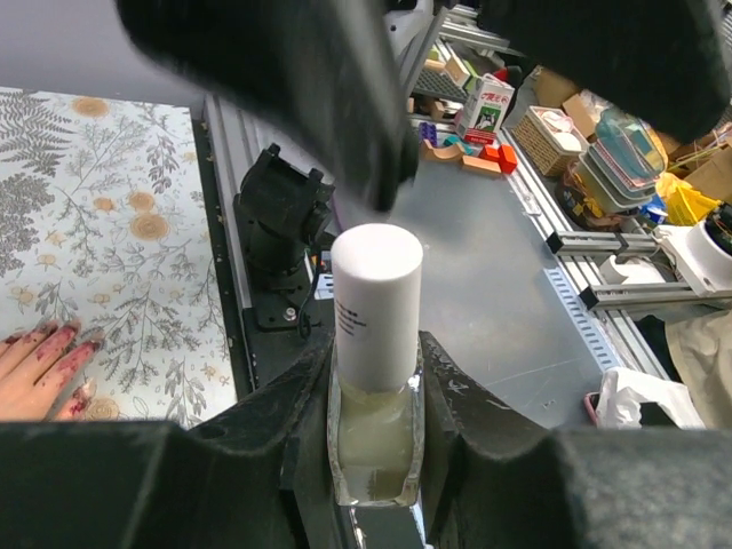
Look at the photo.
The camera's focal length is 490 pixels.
(1) How far is pixel [368, 343] from where the picture was taken? [centimeters]
Solution: 8.9 cm
(2) How far is the white cap at [378, 300] from where the picture was taken? [centimeters]
Solution: 8.1 cm
(3) How far is the small pale bottle at [375, 395] from where the picture was taken? [centimeters]
Solution: 10.0 cm
